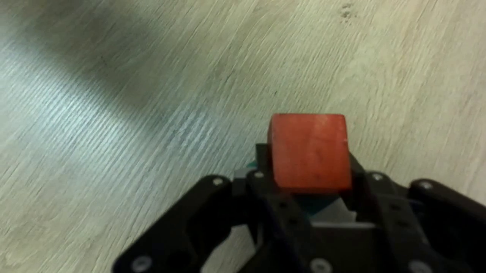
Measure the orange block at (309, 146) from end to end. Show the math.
Physical size ≈ 4.3 cm
Endpoints: (309, 114), (309, 193)
Apparent size = 193 - 114 = 79 px
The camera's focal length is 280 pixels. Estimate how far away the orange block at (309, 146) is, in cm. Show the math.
Distance = focal length · physical size / apparent size = 280 · 4.3 / 79 = 15.2 cm
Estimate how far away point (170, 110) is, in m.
0.26
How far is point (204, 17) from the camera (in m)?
0.28
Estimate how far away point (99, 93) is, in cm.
25.7
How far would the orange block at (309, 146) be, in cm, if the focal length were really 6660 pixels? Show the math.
Distance = focal length · physical size / apparent size = 6660 · 4.3 / 79 = 362.5 cm
